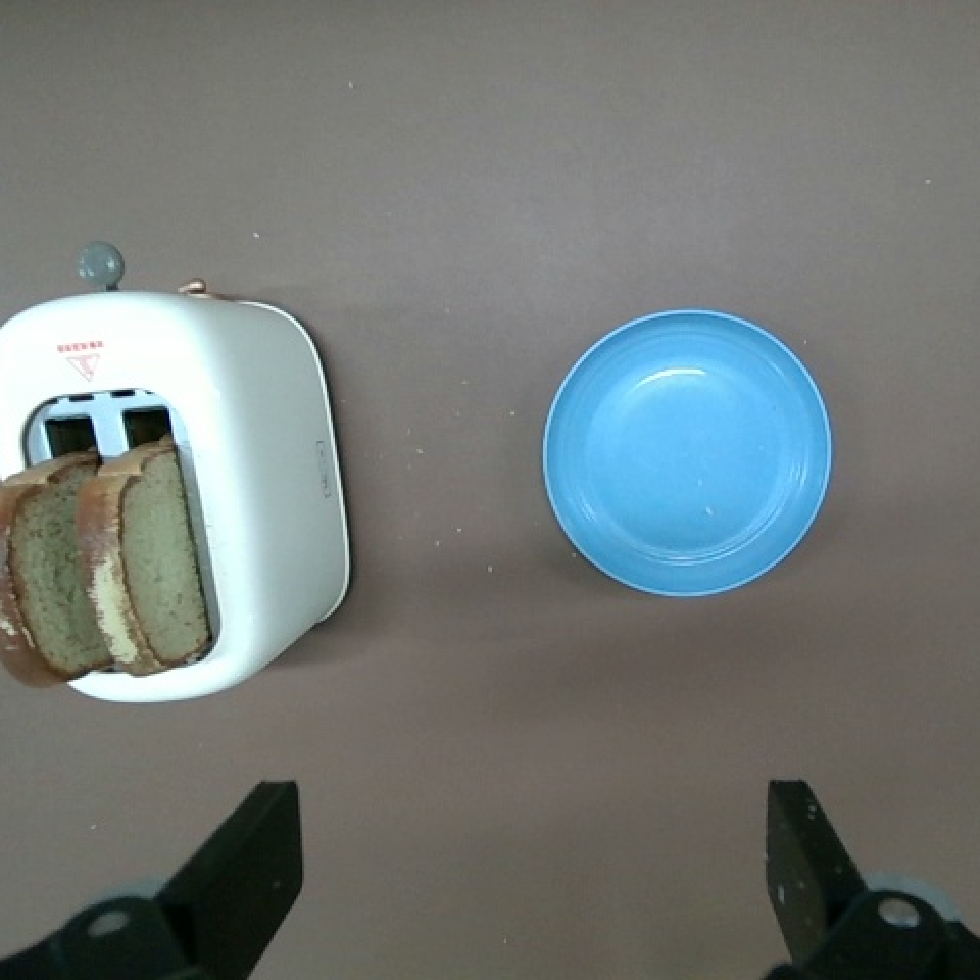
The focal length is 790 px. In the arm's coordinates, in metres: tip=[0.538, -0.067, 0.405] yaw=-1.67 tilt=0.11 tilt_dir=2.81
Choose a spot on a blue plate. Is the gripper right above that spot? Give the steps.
Blue plate: at (687, 437)
Spot straight below the gripper: (585, 478)
Offset right in the image ≈ 0.072 m
Offset up in the image ≈ 0.027 m
Image right, in the arm's axes = (cos(yaw), sin(yaw)) = (cos(-1.67), sin(-1.67)) = (-0.099, -0.995)
Image up, in the arm's axes = (-sin(yaw), cos(yaw)) = (0.995, -0.099)
Move = offset right × image right + offset up × image up = 0.072 × (-0.099, -0.995) + 0.027 × (0.995, -0.099) = (0.020, -0.074) m
New position = tip + move = (0.538, -0.067) + (0.020, -0.074) = (0.558, -0.141) m
Distance to move = √(0.020² + (-0.074)²) = 0.077 m
Lined up (within 0.02 m)? 0.077 ≥ 0.02, so no
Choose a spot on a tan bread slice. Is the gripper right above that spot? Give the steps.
Tan bread slice: at (23, 552)
Spot straight below the gripper: (585, 478)
Offset right in the image ≈ -0.250 m
Offset up in the image ≈ 0.006 m, ignoring height (the point only appears below the landing spot because of the viewpoint)
Image right, in the arm's axes = (cos(yaw), sin(yaw)) = (cos(-1.67), sin(-1.67)) = (-0.099, -0.995)
Image up, in the arm's axes = (-sin(yaw), cos(yaw)) = (0.995, -0.099)
Move = offset right × image right + offset up × image up = -0.250 × (-0.099, -0.995) + 0.006 × (0.995, -0.099) = (0.031, 0.248) m
New position = tip + move = (0.538, -0.067) + (0.031, 0.248) = (0.569, 0.181) m
Distance to move = √(0.031² + 0.248²) = 0.250 m
Lined up (within 0.02 m)? 0.250 ≥ 0.02, so no
